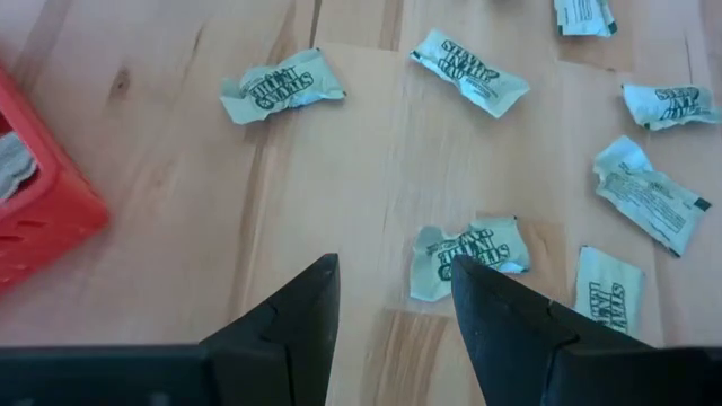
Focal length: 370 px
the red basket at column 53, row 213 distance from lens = 11 cm.
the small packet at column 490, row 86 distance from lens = 17 cm.
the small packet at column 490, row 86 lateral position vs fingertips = Right: 5 cm.
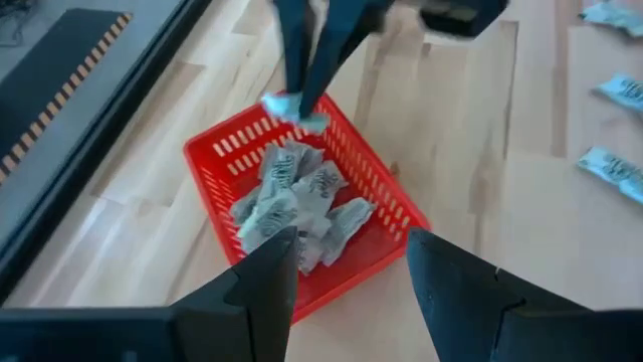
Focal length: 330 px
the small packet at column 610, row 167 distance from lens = 23 cm.
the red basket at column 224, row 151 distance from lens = 26 cm.
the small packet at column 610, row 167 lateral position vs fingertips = Right: 20 cm.
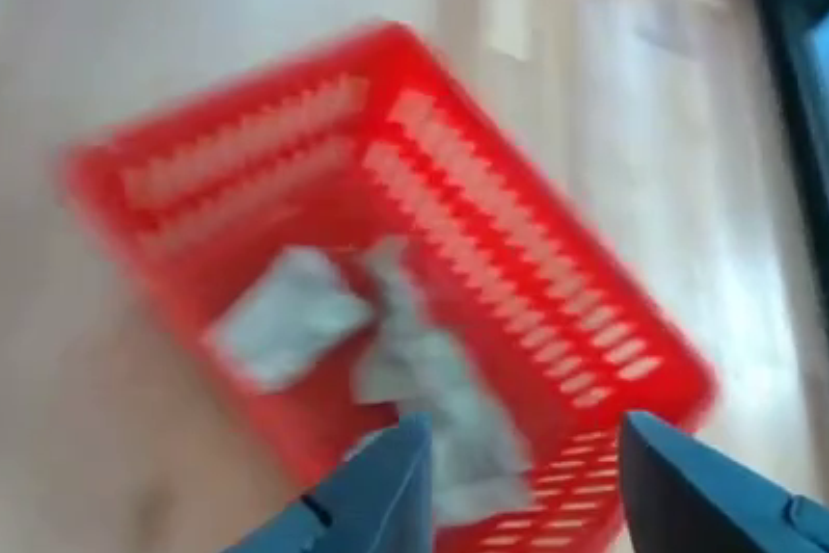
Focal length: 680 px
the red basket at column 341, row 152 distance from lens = 23 cm.
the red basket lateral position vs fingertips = Left: 6 cm.
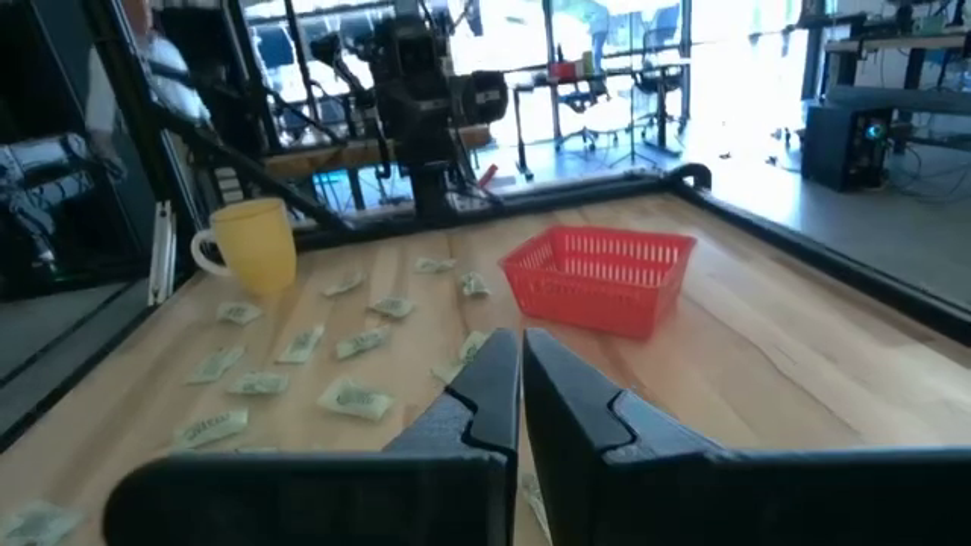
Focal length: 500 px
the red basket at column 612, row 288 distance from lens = 39 cm.
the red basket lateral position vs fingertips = Right: 9 cm.
